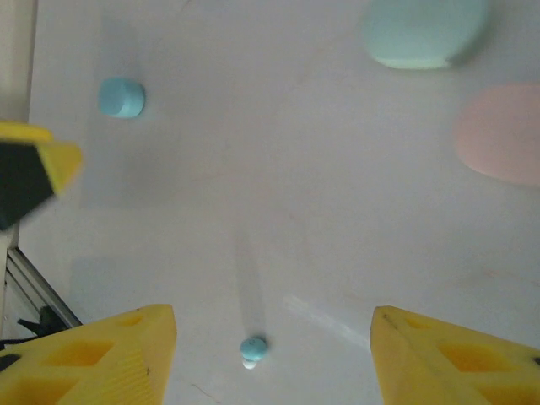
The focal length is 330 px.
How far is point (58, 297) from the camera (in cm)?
51.4
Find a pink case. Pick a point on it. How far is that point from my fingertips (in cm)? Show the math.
Where the fingertips would meet: pixel (273, 321), depth: about 9.4 cm
Pink case: pixel (501, 131), depth: about 14.1 cm
Forward = object depth - fingertip depth = 14.1 - 9.4 = 4.7 cm
Right of the fingertips: about 9.9 cm
Down from the fingertips: about -6.4 cm
Distance = sqrt(forward^2 + right^2 + down^2) = sqrt(4.7^2 + 9.9^2 + (-6.4)^2) = 12.7 cm
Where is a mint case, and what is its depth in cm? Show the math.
Pixel: (426, 31)
Opposite edges: (364, 35), (481, 35)
Size in pixels = 481 - 364 = 117 px
Actual size: about 5.5 cm
Distance from the camera = focal length * actual size / size in pixels = 330 * 5.5 / 117 = 15.5 cm
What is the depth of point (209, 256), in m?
0.291
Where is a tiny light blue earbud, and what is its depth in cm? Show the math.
Pixel: (253, 348)
Opposite edges: (242, 341), (260, 359)
Size in pixels = sqrt((260 - 242)^2 + (359 - 341)^2) = 25 px
Actual size: about 1.9 cm
Distance from the camera = focal length * actual size / size in pixels = 330 * 1.9 / 25 = 25.1 cm
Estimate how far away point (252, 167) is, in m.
0.259
